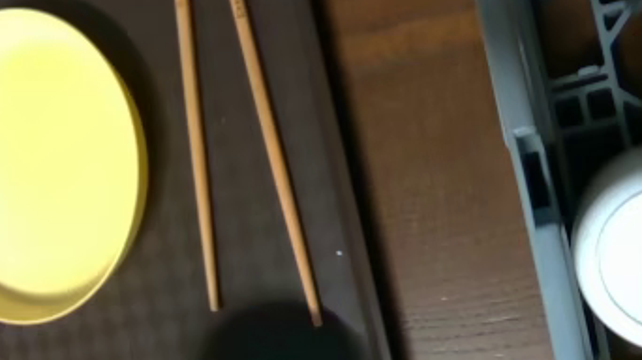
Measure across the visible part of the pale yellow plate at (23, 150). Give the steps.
Physical size ≈ 18.4 cm
Edge pixels: (23, 10), (23, 323)
Size in the image = 323 - 10 = 313 px
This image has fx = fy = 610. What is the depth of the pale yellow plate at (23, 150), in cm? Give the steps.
Depth = focal length * physical size / size in the image = 610 * 18.4 / 313 = 35.9 cm
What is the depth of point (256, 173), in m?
0.325
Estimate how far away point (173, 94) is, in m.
0.338
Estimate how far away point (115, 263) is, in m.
0.340
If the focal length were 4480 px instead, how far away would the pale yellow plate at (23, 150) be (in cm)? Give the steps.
Depth = focal length * physical size / size in the image = 4480 * 18.4 / 313 = 263.4 cm
